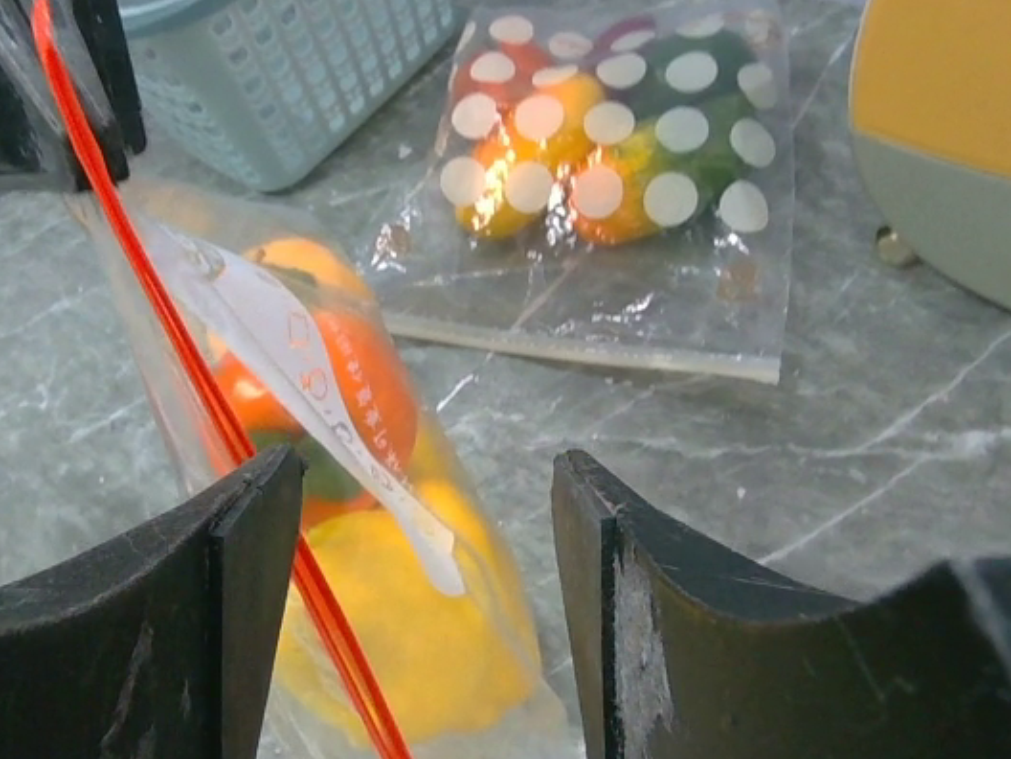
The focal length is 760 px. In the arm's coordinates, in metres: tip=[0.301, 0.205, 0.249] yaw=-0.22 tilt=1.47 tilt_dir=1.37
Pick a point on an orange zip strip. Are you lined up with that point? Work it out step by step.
Orange zip strip: pixel (81, 137)
Spot straight below the gripper: (586, 687)
Error right in the image ≈ -0.054 m
Error up in the image ≈ 0.046 m
Image right, in the arm's axes = (cos(yaw), sin(yaw)) = (cos(-0.22), sin(-0.22)) = (0.976, -0.218)
Image up, in the arm's axes = (-sin(yaw), cos(yaw)) = (0.218, 0.976)
Move = error right × image right + error up × image up = -0.054 × (0.976, -0.218) + 0.046 × (0.218, 0.976) = (-0.043, 0.057) m
Target = tip + move = (0.301, 0.205) + (-0.043, 0.057) = (0.258, 0.262) m
Length of the move = √((-0.043)² + 0.057²) = 0.071 m
Lined up (within 0.02 m)? 0.071 ≥ 0.02, so no
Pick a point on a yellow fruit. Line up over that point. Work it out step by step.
Yellow fruit: pixel (454, 662)
Spot straight below the gripper: (586, 687)
Error right in the image ≈ -0.028 m
Error up in the image ≈ -0.013 m (as if seen from straight overhead; perspective puts the point's pixel above the landing spot)
Image right, in the arm's axes = (cos(yaw), sin(yaw)) = (cos(-0.22), sin(-0.22)) = (0.976, -0.218)
Image up, in the arm's axes = (-sin(yaw), cos(yaw)) = (0.218, 0.976)
Move = error right × image right + error up × image up = -0.028 × (0.976, -0.218) + (-0.013) × (0.218, 0.976) = (-0.030, -0.007) m
Target = tip + move = (0.301, 0.205) + (-0.030, -0.007) = (0.271, 0.198) m
Length of the move = √((-0.030)² + (-0.007)²) = 0.031 m
Lined up already (within 0.02 m)? 0.031 ≥ 0.02, so no
